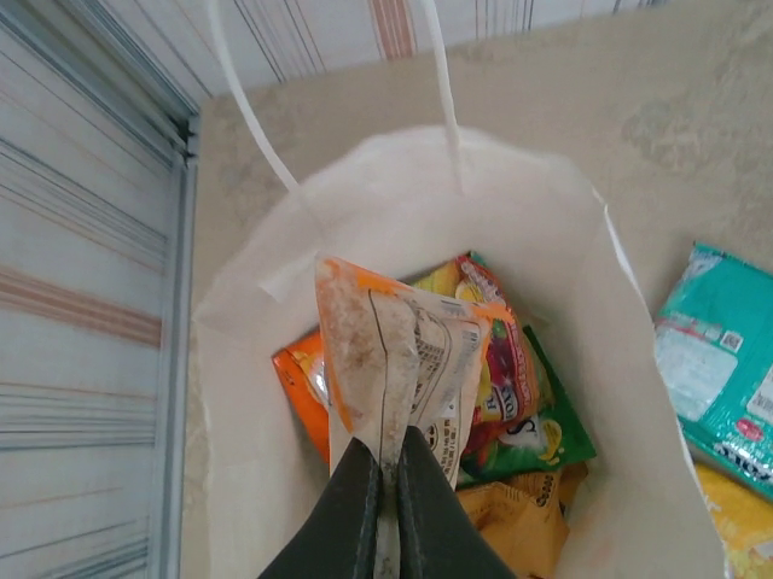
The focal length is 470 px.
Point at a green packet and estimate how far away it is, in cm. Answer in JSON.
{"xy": [715, 320], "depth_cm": 35.3}
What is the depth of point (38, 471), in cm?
36.6
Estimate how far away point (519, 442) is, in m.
0.32
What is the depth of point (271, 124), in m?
0.53
